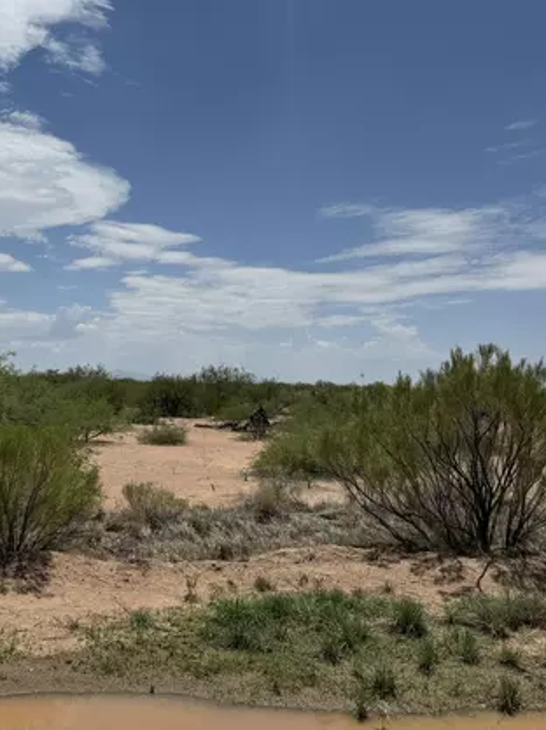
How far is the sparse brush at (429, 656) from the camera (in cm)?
732.4
